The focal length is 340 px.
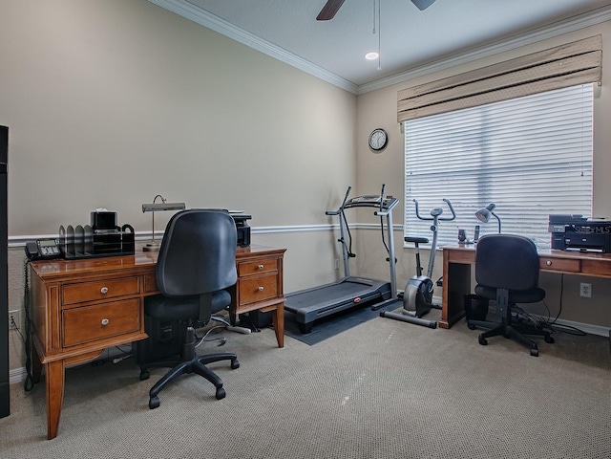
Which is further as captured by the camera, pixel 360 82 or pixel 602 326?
pixel 360 82

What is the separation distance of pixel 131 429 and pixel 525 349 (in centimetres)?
282

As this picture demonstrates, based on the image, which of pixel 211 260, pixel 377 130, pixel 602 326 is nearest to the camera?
pixel 211 260

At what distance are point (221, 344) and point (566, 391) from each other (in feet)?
7.96

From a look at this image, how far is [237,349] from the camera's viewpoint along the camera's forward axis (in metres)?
2.73

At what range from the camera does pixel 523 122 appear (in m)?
3.43

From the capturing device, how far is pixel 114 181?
8.45ft

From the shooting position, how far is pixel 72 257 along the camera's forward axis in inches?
80.7

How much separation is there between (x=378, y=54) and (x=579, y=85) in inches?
76.3

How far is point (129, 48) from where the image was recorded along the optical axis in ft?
8.62

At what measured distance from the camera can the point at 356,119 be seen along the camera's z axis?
4.82 metres

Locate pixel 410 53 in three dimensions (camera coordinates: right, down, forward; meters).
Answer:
(1.19, -1.98, 3.78)

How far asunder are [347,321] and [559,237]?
6.70ft

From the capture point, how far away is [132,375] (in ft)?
7.59

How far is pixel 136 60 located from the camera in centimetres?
267

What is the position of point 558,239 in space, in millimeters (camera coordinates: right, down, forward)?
(2211, 87, 2934)

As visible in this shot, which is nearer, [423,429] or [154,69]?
[423,429]

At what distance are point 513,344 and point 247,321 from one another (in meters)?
2.32

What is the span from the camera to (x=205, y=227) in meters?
1.99

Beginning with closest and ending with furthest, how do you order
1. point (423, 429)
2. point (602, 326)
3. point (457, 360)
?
point (423, 429) → point (457, 360) → point (602, 326)

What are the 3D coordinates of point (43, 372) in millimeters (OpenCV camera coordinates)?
(-1813, 987, 2326)

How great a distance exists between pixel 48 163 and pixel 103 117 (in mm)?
511

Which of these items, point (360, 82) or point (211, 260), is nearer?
point (211, 260)
